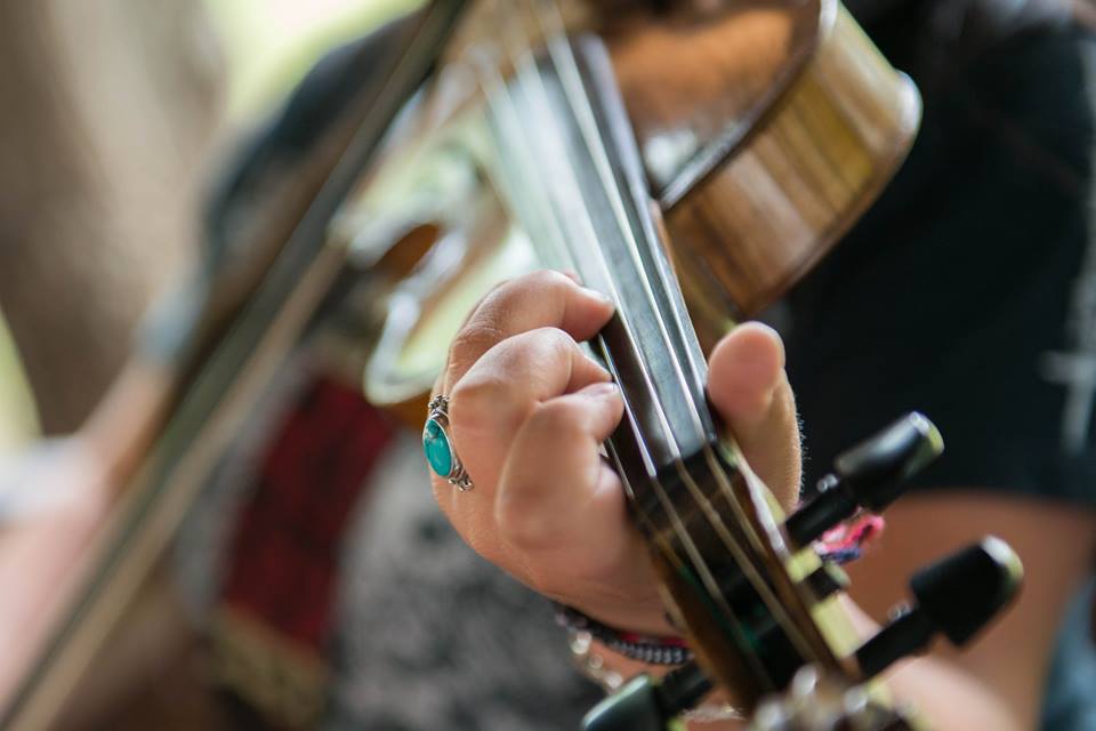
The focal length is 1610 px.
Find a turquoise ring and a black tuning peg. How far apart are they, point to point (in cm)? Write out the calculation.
Turquoise ring: pixel (443, 446), depth ≈ 39.4 cm
Black tuning peg: pixel (948, 603), depth ≈ 35.6 cm
Gap in the image plane ≈ 11.8 cm
Depth gap = 39.4 - 35.6 = 3.8 cm
Total distance = √(gap in the image plane² + depth gap²) = √(11.8² + 3.8²) = 12.4 cm
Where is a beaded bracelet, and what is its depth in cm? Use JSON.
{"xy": [626, 640], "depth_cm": 40.9}
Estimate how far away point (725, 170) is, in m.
0.509
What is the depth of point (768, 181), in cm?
50.4
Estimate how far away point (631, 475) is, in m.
0.376
